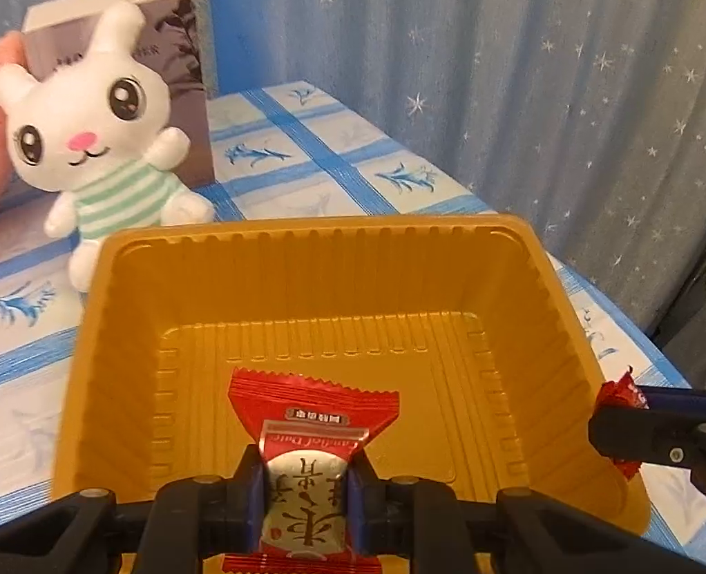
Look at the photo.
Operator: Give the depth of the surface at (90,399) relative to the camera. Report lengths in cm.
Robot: Around 21.6 centimetres.
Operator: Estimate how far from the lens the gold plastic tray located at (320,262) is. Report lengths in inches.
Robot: Estimated at 12.5 inches.
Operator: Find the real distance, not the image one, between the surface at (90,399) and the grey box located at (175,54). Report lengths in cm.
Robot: Roughly 27.6 centimetres in a straight line.
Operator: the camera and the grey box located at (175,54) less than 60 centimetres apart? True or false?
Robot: true
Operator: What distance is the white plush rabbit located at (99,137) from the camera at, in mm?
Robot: That's 297 millimetres.
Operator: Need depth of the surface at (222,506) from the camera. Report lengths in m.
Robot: Roughly 0.092 metres.
